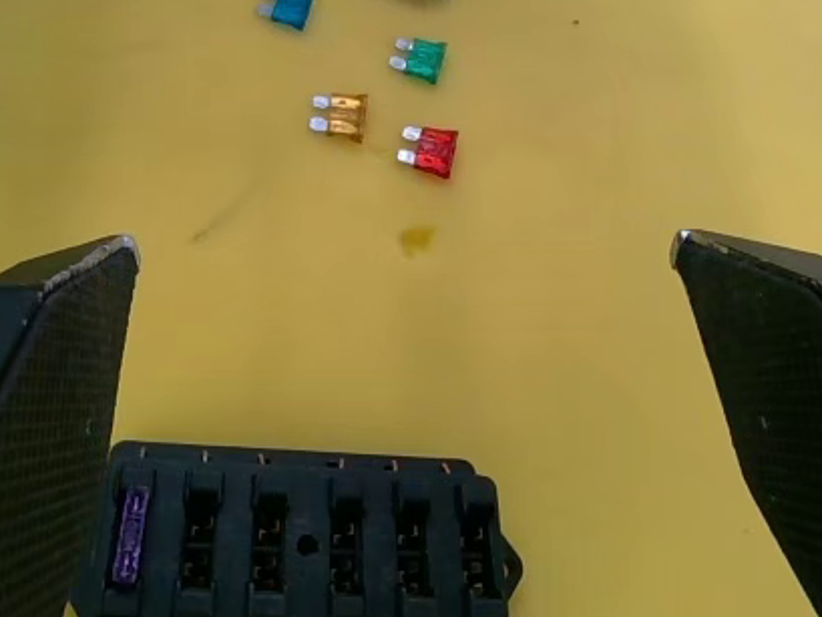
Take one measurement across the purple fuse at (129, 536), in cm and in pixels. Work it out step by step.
Actual span ≈ 1.9 cm
Endpoints: (123, 586), (137, 486)
Span in the image = √((137 - 123)² + (586 - 486)²) = 101 px
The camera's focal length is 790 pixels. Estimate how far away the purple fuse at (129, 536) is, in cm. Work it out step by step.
Distance from the camera = focal length · actual span / span in the image = 790 · 1.9 / 101 = 14.9 cm
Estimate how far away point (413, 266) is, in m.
0.251
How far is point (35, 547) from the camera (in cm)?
6.9
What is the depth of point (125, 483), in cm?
17.1
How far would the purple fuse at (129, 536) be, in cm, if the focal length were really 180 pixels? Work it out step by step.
Distance from the camera = focal length · actual span / span in the image = 180 · 1.9 / 101 = 3.4 cm
